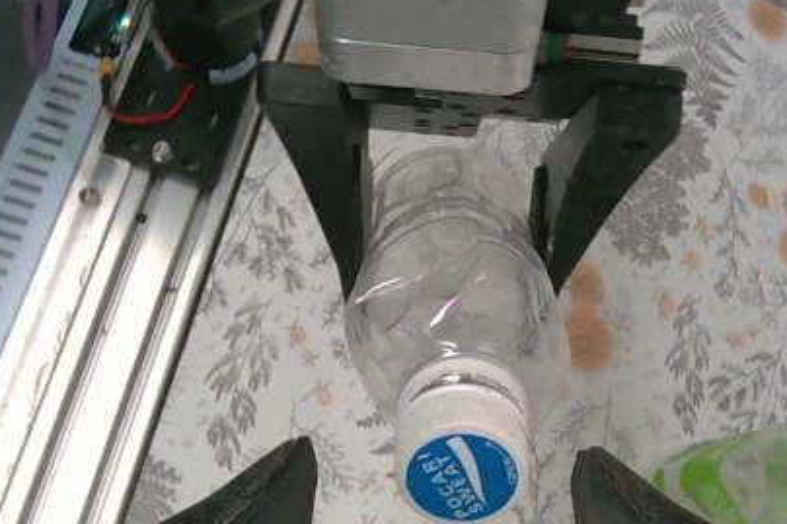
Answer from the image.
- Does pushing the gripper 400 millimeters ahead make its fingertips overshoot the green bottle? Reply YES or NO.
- YES
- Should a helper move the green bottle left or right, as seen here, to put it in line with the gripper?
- Left
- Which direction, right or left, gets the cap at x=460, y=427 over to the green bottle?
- Right
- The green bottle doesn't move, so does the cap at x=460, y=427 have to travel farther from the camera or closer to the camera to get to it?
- Farther
